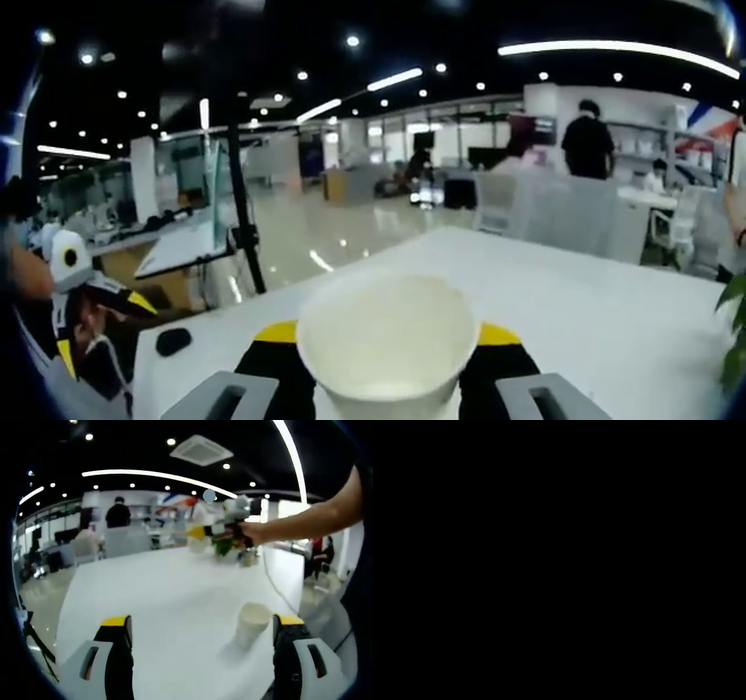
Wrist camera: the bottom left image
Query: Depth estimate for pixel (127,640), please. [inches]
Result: ~2.8 inches
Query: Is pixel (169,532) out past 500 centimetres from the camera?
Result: No
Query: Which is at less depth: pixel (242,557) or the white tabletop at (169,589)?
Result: The white tabletop at (169,589)
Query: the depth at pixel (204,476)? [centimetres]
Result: ~368.4 centimetres
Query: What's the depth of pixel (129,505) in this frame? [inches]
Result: ~158.4 inches
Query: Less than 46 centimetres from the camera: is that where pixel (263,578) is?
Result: No
